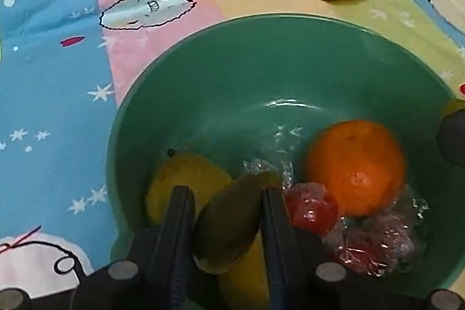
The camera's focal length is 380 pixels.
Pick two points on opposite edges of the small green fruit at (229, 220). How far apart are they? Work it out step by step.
Real size: about 3.4 cm
Edge pixels: (204, 270), (253, 174)
Size in pixels = sqrt((253 - 204)^2 + (270 - 174)^2) = 108 px
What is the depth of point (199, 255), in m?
0.108
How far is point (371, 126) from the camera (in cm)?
22.8
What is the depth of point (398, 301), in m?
0.071
